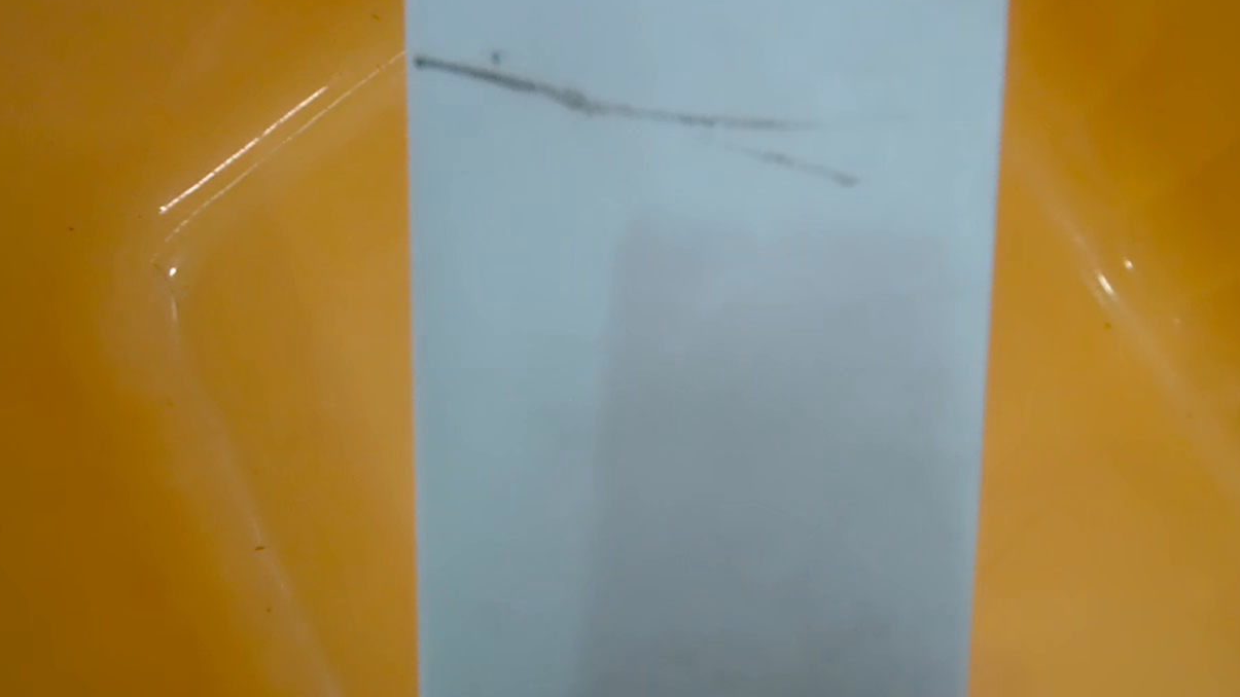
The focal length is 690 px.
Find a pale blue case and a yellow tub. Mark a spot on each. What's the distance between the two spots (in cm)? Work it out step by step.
Pale blue case: pixel (700, 344), depth ≈ 7.5 cm
Yellow tub: pixel (4, 449), depth ≈ 13.1 cm
Difference in the image plane ≈ 13.4 cm
Depth difference = 13.1 - 7.5 = 5.6 cm
Distance = sqrt(difference in the image plane^2 + depth difference^2) = sqrt(13.4^2 + 5.6^2) = 14.5 cm
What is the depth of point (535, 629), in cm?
7.6
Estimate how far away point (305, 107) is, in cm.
16.0
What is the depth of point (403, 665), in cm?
15.5
